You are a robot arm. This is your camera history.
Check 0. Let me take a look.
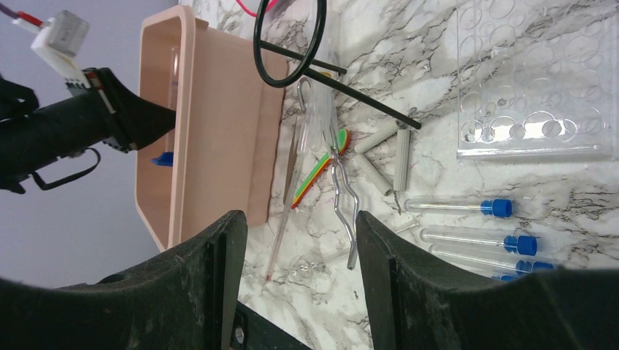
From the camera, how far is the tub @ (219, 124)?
Roughly 14.5 inches.
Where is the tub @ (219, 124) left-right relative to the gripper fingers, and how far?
4.0 inches to the left.
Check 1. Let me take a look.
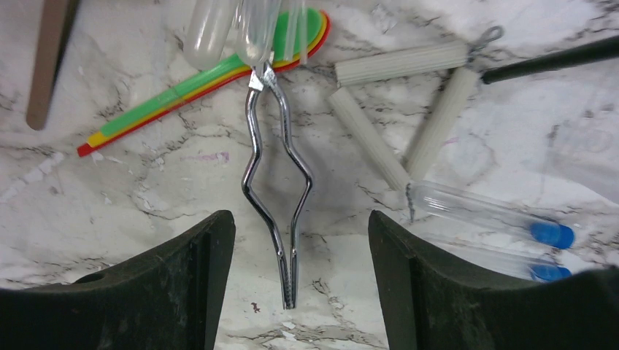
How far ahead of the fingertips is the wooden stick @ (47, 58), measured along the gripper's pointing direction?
The wooden stick @ (47, 58) is 2.1 inches ahead.
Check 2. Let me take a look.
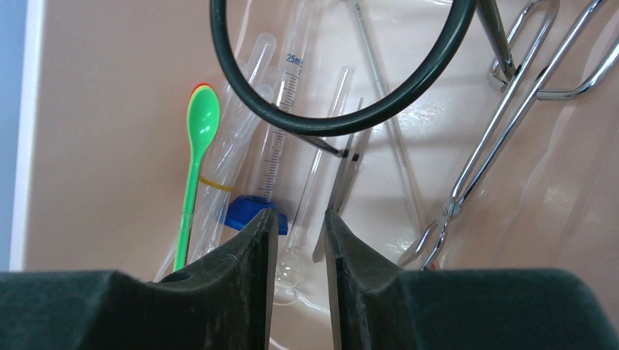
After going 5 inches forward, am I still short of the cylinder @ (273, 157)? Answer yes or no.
No
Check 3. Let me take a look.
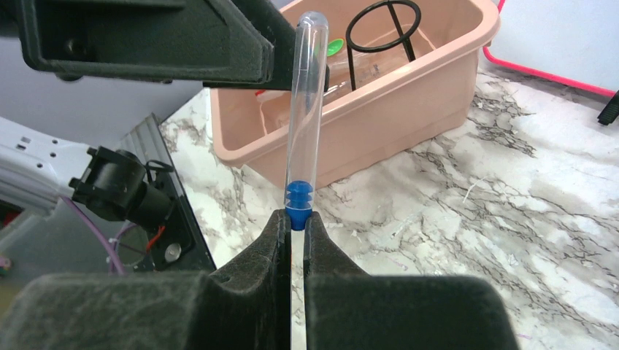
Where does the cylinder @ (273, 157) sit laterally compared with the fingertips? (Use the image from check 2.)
About 0.9 inches to the left, I think.
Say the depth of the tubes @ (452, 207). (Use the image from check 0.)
About 10.0 inches from the camera.
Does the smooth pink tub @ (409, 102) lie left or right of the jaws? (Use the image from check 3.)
I'd say right.
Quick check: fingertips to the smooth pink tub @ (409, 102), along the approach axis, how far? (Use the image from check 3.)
6.8 inches ahead.
